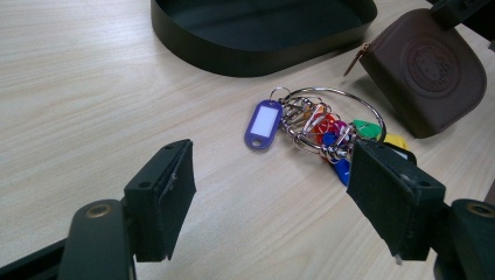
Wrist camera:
At a 2 inches opening, is the brown zippered pouch seen at column 422, row 64 narrow enough for the gripper fingers? True or false? Answer: false
From the camera's view, to reach the tray seen at column 241, row 37, which way must the brown zippered pouch seen at column 422, row 64 travel horizontally? Answer: left
